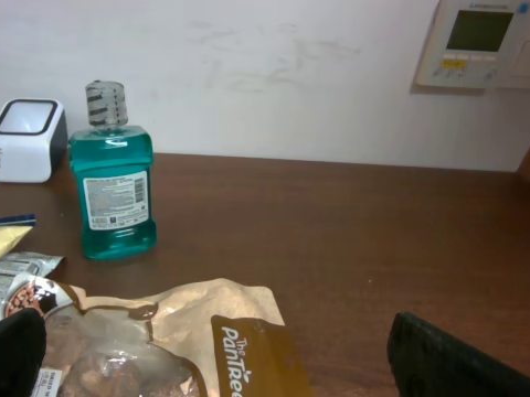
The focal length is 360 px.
Pushed sideways the long way to the frame's border, which border does the barcode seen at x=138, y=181 hit, left or right?
=> Right.
From the camera's view, which way should the gripper move to get away from the barcode: left or right?
=> Right.
